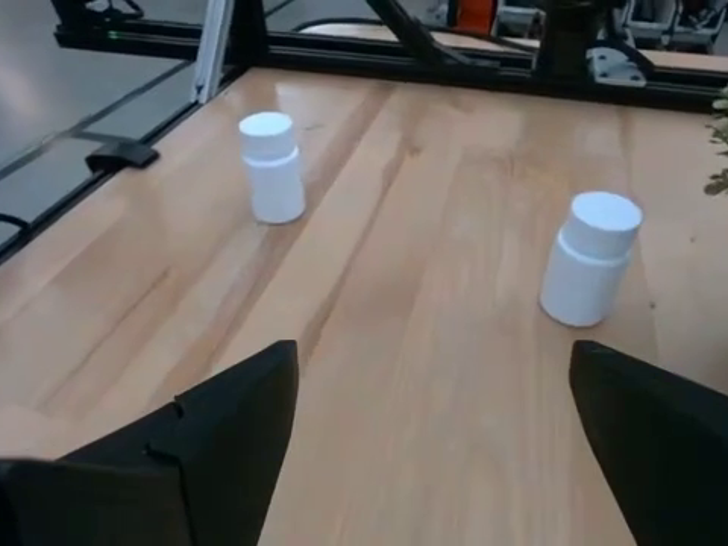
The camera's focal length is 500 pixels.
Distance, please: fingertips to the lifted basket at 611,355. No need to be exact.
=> I'd need a view that shows the lifted basket, and this one doesn't.
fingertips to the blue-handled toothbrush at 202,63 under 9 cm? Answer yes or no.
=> I don't see the blue-handled toothbrush anywhere in the frame.
